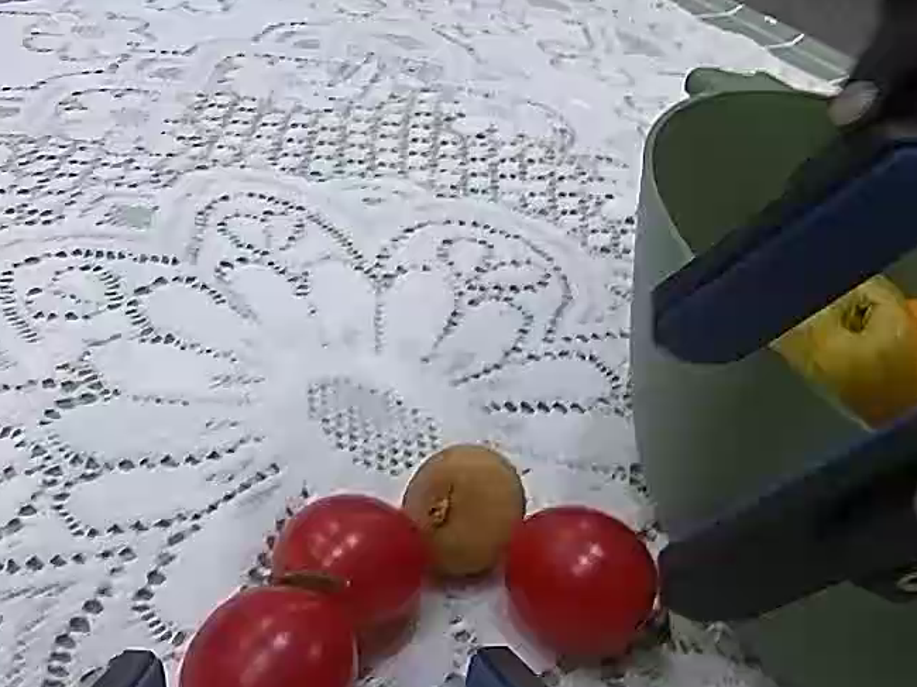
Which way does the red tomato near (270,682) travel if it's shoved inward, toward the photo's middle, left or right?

right

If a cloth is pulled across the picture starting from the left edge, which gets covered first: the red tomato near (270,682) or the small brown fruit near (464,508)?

the red tomato

